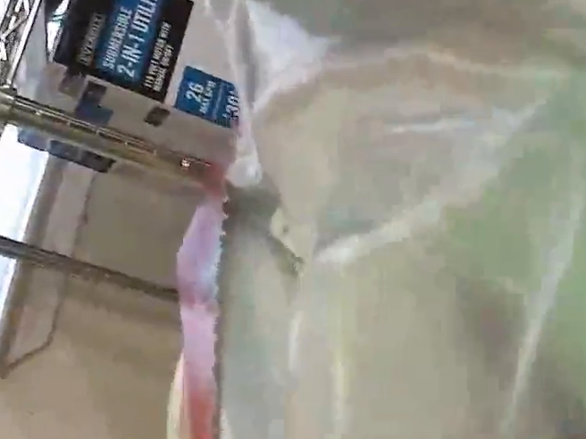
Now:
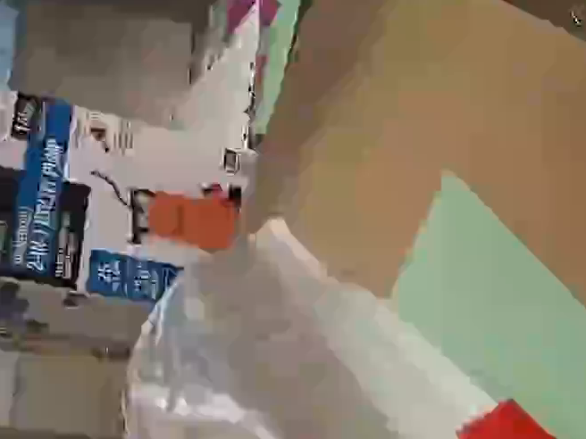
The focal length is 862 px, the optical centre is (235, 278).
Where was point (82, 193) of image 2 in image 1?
[185, 6]
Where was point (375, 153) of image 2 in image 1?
out of view
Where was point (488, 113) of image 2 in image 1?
out of view
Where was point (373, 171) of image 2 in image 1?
out of view
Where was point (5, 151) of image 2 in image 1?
out of view
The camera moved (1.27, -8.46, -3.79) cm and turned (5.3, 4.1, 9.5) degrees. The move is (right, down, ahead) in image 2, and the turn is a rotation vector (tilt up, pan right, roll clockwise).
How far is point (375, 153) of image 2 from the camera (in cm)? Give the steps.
In image 1: out of view, so can't triangulate
Depth by eye: about 38.0 cm
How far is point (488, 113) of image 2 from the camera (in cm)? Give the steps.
In image 1: out of view, so can't triangulate
Depth by eye: about 29.4 cm
